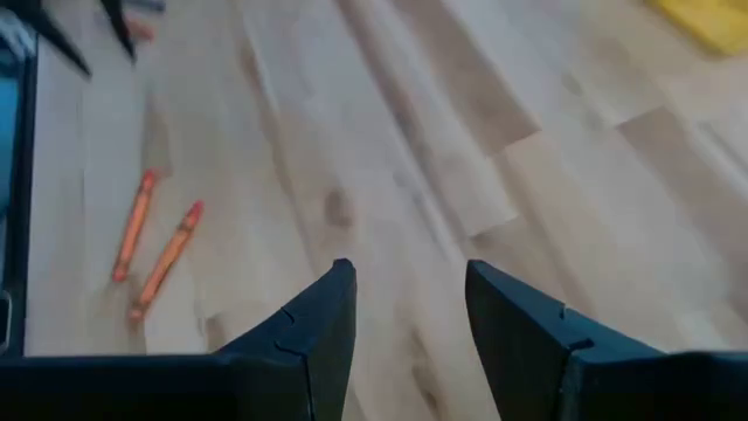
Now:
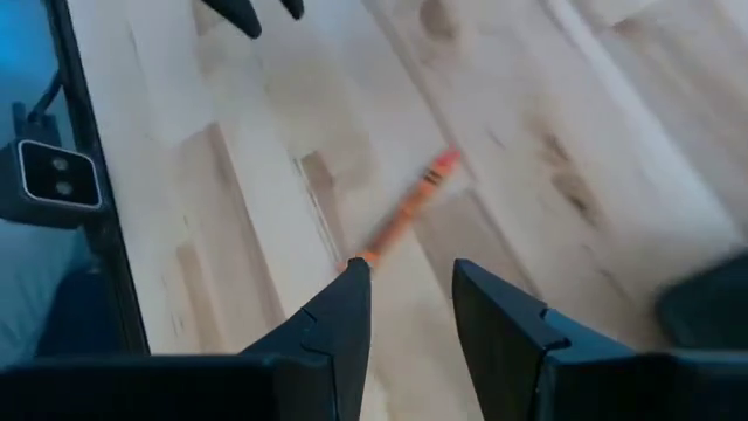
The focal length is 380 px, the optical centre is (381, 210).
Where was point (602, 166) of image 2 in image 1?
[452, 363]
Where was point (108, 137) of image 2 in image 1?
[35, 272]
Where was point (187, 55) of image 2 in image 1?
[126, 205]
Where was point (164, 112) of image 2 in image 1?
[93, 256]
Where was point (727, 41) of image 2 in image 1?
[552, 265]
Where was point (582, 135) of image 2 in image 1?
[439, 331]
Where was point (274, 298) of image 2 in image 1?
out of view
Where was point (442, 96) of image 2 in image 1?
hidden
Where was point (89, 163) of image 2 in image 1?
[6, 301]
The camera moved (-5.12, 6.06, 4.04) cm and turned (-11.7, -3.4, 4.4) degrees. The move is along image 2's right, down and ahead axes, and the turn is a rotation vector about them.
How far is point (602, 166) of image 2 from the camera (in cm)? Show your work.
Same point in image 1: (452, 363)
Lens distortion: small
Without the rotation = (452, 363) rotated by (11.7, 3.4, -4.4) degrees = (479, 274)
Disparity in x = 479 - 602 = -123 px
Pixels from centre = 479 - 381 = 98 px
Depth = (focal length * move right - pixels from centre * move ahead) / disparity = (380 * (-5.12) - 98 * 4.04) / (-123) = (-1945.6 - 395.92) / (-123) = -2341.52 / (-123) = 19.0 cm
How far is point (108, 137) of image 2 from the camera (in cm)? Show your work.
Same point in image 1: (35, 272)
Lens distortion: small
Without the rotation = (35, 272) rotated by (11.7, 3.4, -4.4) degrees = (82, 217)
Disparity in y = 217 - 137 = 80 px
Pixels from centre = 217 - 210 = 7 px
Depth = (focal length * move down - pixels from centre * move ahead) / disparity = (380 * 6.06 - 7 * 4.04) / 80 = (2302.8 - 28.28) / 80 = 2274.52 / 80 = 28.4 cm
